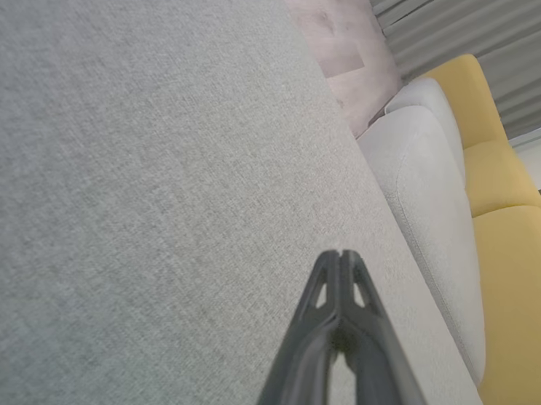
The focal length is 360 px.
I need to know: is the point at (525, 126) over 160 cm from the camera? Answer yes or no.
Yes

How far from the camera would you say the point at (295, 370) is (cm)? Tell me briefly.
Maybe 6.3 cm.

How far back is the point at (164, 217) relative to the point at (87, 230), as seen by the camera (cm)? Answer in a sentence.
It's 2.5 cm deeper.

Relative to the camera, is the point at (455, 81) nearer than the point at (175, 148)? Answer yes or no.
No

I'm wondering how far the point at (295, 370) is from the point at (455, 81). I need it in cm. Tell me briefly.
Just about 303.7 cm.

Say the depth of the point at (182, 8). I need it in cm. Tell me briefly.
Looks like 24.1 cm.

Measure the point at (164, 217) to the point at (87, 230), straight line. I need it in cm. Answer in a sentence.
It comes to 3.2 cm.

